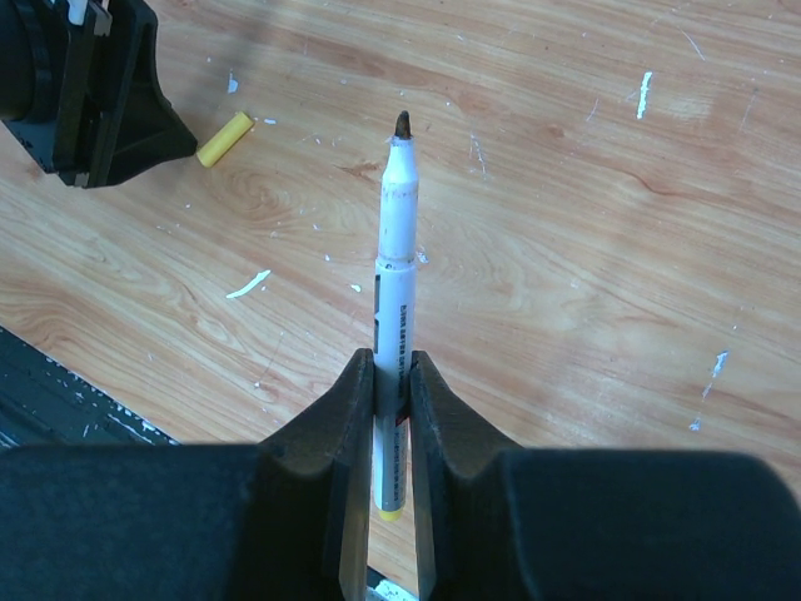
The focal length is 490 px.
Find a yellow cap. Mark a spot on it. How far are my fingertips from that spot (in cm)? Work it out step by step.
Where the fingertips would meet: pixel (376, 361), depth ~ 14.9 cm
Yellow cap: pixel (240, 124), depth ~ 31.3 cm
Ahead = object depth - fingertip depth = 31.3 - 14.9 = 16.4 cm
Right of the fingertips ~ -9.5 cm
Down from the fingertips ~ -13.1 cm
Straight-line distance = sqrt(ahead**2 + right**2 + down**2) = sqrt(16.4**2 + (-9.5)**2 + (-13.1)**2) = 23.0 cm
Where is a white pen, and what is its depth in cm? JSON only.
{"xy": [396, 269], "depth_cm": 11.3}
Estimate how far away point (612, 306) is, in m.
0.25
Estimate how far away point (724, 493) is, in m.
0.03
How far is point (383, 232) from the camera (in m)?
0.11
